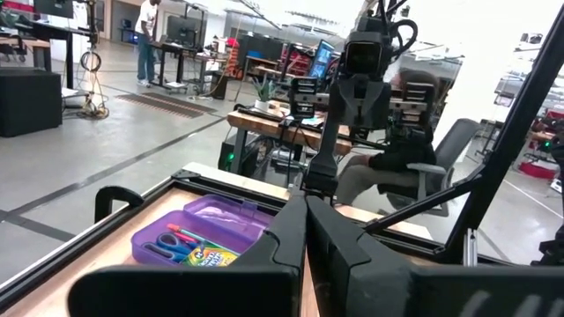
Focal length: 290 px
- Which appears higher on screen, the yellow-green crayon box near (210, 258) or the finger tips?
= The finger tips.
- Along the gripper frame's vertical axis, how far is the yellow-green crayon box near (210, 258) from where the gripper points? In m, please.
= down by 0.274
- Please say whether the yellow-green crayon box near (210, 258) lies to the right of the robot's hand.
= No.
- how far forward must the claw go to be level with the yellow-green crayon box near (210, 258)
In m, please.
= 0.312
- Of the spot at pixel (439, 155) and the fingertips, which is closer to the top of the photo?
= The spot at pixel (439, 155).
